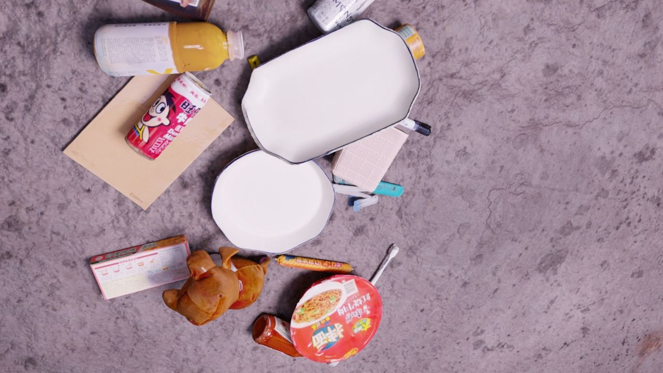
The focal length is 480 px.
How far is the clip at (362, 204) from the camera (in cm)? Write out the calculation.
Opposite edges: (349, 201), (378, 199)
Physical size ≈ 5.4 cm
Size in the image = √((378 - 349)² + (201 - 199)²) = 29 px
Depth = focal length · physical size / size in the image = 480 · 5.4 / 29 = 89.4 cm
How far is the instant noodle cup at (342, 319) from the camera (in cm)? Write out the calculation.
Opposite edges: (291, 318), (381, 318)
Physical size ≈ 18.0 cm
Size in the image = 381 - 291 = 90 px
Depth = focal length · physical size / size in the image = 480 · 18.0 / 90 = 96.0 cm
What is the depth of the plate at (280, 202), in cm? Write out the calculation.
Opposite edges: (211, 200), (335, 200)
Physical size ≈ 21.1 cm
Size in the image = 335 - 211 = 124 px
Depth = focal length · physical size / size in the image = 480 · 21.1 / 124 = 81.7 cm
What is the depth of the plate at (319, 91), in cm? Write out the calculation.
Opposite edges: (248, 131), (415, 58)
Physical size ≈ 27.2 cm
Size in the image = √((415 - 248)² + (131 - 58)²) = 182 px
Depth = focal length · physical size / size in the image = 480 · 27.2 / 182 = 71.7 cm
